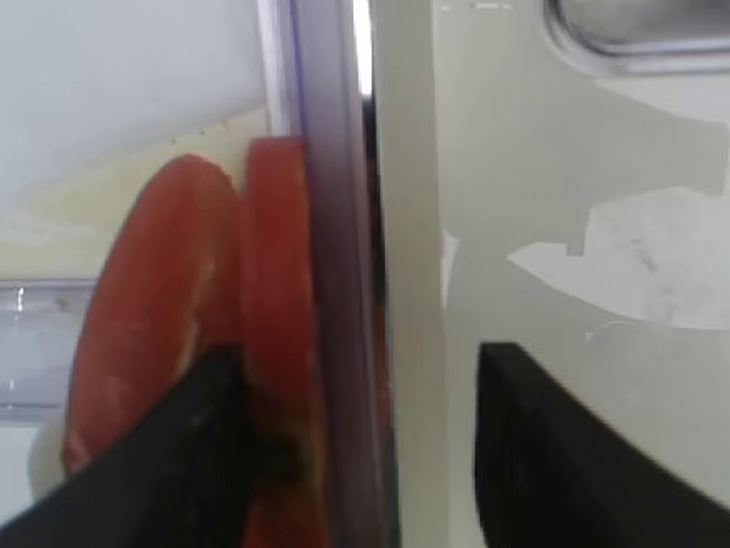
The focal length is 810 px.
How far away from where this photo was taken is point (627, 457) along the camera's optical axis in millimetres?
86

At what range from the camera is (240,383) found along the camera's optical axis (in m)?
0.110

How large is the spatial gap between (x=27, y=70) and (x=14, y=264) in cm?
4.3

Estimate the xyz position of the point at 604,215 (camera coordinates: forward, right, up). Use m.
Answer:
(0.154, 0.045, 0.011)

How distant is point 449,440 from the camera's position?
7.02 inches

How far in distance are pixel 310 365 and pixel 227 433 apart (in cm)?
1.5

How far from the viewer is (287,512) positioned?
11.6 cm

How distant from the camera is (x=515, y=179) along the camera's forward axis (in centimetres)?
15.4

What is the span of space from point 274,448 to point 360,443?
4.4 cm

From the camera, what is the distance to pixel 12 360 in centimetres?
18.6

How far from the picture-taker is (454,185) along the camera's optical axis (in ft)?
0.512

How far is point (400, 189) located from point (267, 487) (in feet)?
0.214

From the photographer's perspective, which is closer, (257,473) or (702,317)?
(257,473)

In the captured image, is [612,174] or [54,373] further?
[54,373]

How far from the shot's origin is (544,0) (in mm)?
141

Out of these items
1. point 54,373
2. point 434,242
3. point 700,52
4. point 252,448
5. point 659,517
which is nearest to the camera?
point 659,517

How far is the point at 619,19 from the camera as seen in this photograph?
0.460 feet

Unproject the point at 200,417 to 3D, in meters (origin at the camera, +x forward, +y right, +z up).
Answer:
(0.095, -0.019, -0.016)

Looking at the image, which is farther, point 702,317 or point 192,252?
point 702,317

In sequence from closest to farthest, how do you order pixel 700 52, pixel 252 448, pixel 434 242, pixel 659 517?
pixel 659 517 < pixel 252 448 < pixel 700 52 < pixel 434 242

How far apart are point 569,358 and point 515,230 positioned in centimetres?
3.0

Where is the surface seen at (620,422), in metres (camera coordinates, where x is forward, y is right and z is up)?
(0.171, 0.052, -0.030)
